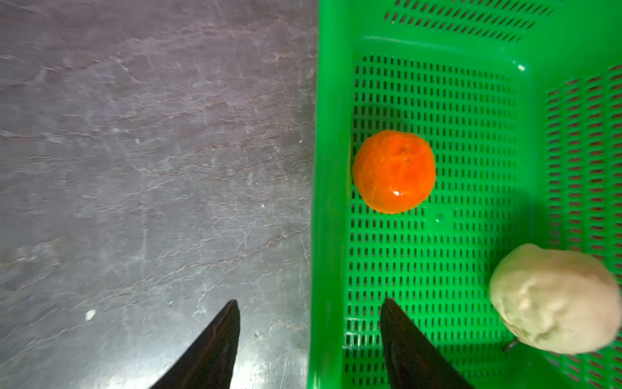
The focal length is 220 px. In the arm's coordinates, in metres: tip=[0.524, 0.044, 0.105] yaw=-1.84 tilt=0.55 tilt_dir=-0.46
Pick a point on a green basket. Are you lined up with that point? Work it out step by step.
Green basket: pixel (497, 77)
Where the gripper would land: (304, 313)
Error right in the image ≈ 0.204 m
Error up in the image ≈ 0.163 m
Image right, in the arm's axes = (cos(yaw), sin(yaw)) = (cos(-1.84), sin(-1.84)) = (-0.266, -0.964)
Image up, in the arm's axes = (-sin(yaw), cos(yaw)) = (0.964, -0.266)
Move = error right * image right + error up * image up = 0.204 * (-0.266, -0.964) + 0.163 * (0.964, -0.266) = (0.103, -0.240) m
New position = tip + move = (0.524, 0.044) + (0.103, -0.240) = (0.627, -0.196) m
Distance to move = sqrt(0.103^2 + (-0.240)^2) = 0.261 m
Lined up (within 0.02 m)? 0.261 >= 0.02, so no
